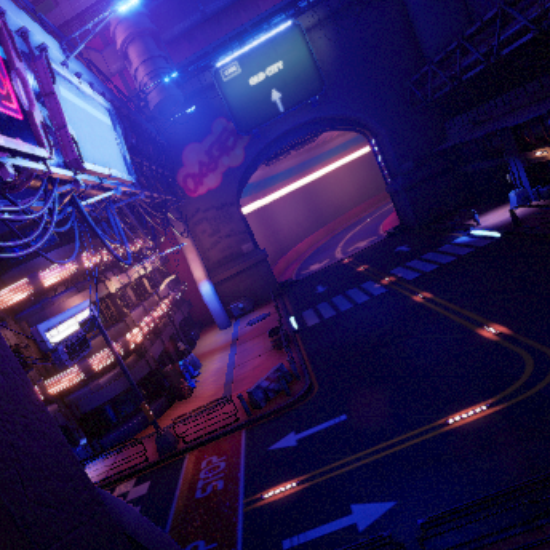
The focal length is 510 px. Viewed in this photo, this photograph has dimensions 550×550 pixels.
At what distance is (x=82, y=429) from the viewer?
24110 mm

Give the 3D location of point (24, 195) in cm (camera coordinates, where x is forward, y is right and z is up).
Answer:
(1753, -873, 268)

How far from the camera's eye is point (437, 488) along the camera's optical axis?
11.7m

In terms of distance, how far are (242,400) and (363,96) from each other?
3159 centimetres

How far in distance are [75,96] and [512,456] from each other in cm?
1601

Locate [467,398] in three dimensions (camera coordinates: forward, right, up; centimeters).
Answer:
(1519, 550, -369)

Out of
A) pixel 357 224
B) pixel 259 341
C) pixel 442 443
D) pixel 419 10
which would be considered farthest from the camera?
pixel 357 224

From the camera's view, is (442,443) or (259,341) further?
(259,341)

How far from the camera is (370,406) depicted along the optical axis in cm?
1729

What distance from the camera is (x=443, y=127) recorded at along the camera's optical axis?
45.1 metres

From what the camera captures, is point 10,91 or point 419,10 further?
point 419,10

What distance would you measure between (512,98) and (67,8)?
40.8 metres

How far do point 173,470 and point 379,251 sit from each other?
98.0ft

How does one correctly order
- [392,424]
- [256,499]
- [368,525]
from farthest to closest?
1. [392,424]
2. [256,499]
3. [368,525]

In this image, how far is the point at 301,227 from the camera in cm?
7117

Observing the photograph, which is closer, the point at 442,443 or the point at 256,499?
the point at 442,443

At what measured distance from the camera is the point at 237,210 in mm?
44910

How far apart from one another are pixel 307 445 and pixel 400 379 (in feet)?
14.0

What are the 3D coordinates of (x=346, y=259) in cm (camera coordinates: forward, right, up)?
(4808, 613, 97)

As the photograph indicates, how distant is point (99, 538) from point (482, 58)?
3282 centimetres

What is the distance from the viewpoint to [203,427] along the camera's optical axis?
809 inches

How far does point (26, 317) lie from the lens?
23.5 meters

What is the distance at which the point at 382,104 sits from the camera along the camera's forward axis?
4464 centimetres
